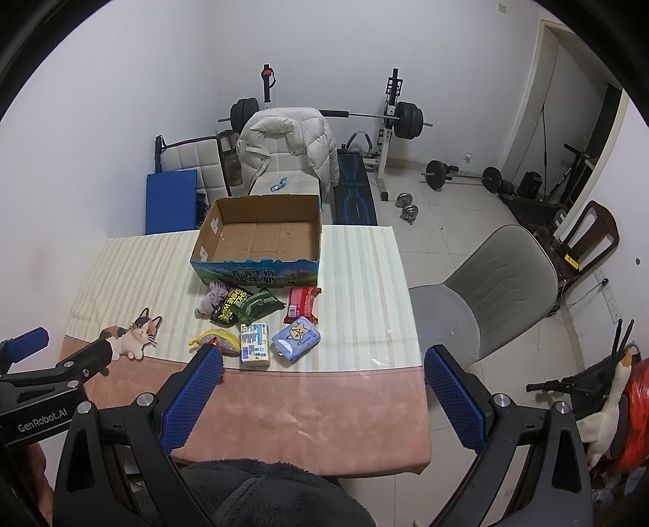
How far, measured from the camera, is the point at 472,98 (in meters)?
1.422

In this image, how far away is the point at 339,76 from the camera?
4.592 ft

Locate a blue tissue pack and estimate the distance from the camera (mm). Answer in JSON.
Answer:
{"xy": [297, 337], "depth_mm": 535}

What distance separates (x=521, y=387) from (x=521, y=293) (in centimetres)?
91.3

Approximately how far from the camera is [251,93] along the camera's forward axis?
144.8 cm

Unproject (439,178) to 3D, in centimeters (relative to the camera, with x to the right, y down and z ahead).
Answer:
(95.3, -83.2, 185.8)

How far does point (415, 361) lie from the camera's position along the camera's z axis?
21.05 inches

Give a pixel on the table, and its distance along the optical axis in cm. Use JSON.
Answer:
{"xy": [307, 406], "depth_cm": 47.0}

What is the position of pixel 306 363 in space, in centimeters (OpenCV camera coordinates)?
(-4.7, 19.5, 52.6)

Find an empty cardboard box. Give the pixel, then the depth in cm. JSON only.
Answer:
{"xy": [259, 238], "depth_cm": 70.8}

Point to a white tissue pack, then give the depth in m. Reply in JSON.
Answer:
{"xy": [255, 345], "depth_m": 0.510}

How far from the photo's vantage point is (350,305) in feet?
2.002

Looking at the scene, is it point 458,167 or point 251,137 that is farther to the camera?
point 458,167

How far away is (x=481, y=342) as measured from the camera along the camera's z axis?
0.818 m

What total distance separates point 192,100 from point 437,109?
1847mm

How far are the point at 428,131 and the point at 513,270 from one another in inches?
66.07

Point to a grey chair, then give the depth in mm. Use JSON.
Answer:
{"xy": [486, 295], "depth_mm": 792}

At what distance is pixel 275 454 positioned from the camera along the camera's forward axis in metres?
0.408

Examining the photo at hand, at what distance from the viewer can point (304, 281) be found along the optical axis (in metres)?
0.606

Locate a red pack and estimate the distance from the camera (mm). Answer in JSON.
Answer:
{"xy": [303, 303], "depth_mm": 585}

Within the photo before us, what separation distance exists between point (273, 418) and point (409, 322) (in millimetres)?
393

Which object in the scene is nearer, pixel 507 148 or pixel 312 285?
pixel 312 285

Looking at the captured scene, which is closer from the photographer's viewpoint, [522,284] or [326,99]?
[522,284]
